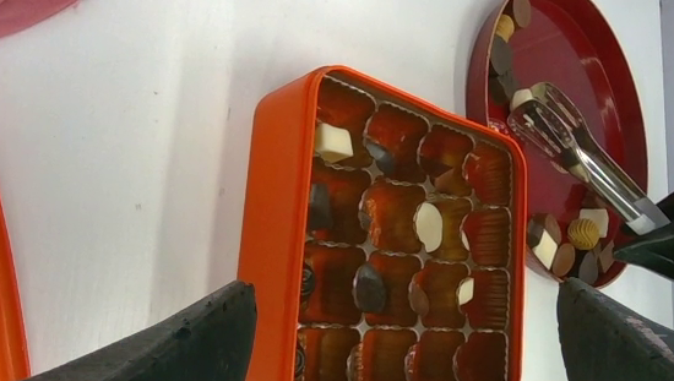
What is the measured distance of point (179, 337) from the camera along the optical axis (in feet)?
0.341

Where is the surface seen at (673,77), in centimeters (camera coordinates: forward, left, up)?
(76.9, -52.3, 17.8)

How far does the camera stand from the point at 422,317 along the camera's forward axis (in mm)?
319

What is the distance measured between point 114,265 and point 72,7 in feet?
0.391

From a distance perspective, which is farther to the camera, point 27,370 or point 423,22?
point 423,22

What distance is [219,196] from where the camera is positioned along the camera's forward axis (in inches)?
11.63

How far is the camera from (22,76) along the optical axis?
0.822ft

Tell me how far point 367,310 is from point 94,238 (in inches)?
5.46

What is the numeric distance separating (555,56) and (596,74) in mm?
81

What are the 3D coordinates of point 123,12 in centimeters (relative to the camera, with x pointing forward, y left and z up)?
(27.8, 10.2, 8.5)

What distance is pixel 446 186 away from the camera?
35.4cm

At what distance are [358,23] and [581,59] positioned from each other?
0.312 metres

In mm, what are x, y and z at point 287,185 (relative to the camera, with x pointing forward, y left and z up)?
(267, 23, 2)

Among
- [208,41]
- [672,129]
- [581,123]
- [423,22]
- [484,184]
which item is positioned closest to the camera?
[208,41]

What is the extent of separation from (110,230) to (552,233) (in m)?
0.350

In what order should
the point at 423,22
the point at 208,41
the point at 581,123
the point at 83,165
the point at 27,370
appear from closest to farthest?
the point at 27,370
the point at 83,165
the point at 208,41
the point at 423,22
the point at 581,123

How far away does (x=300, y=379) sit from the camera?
0.272m

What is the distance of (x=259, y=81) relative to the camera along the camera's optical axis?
0.318m

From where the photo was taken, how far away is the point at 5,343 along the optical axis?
230mm

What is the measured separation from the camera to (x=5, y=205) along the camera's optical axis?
0.788ft

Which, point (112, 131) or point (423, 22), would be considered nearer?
point (112, 131)

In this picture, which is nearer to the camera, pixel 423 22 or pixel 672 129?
pixel 423 22

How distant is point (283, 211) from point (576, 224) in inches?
13.17
